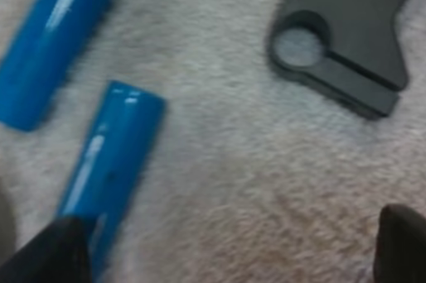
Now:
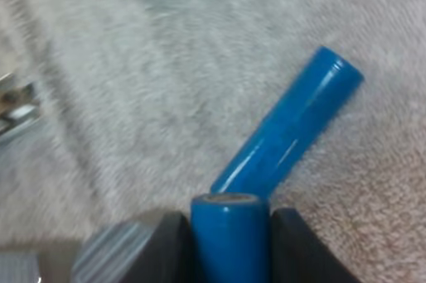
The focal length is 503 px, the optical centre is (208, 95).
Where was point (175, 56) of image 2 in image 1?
out of view
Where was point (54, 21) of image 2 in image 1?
out of view
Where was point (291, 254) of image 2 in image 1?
on the gripper
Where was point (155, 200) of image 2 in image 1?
out of view
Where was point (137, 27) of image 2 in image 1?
out of view
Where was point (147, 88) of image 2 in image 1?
out of view
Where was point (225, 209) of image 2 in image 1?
moved
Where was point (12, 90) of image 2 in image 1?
out of view
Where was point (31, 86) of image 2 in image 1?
out of view
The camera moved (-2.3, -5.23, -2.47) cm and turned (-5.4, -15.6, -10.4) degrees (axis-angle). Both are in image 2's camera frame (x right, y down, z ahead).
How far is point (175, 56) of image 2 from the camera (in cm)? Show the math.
Same point in image 1: out of view, so can't triangulate
Depth by eye ≈ 18.5 cm
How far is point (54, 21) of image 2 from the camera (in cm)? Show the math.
Same point in image 1: out of view, so can't triangulate
Depth by eye ≈ 20.3 cm
